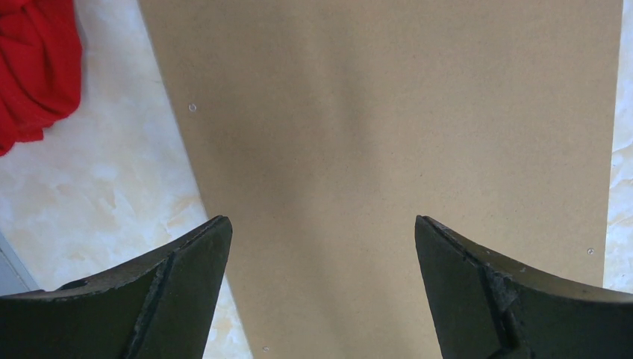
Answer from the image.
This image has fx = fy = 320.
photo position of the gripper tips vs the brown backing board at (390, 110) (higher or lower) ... lower
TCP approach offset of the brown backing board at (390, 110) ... 10 cm
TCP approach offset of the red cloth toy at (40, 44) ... 8 cm
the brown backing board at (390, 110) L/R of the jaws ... right
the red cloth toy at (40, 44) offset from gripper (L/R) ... left by 15 cm
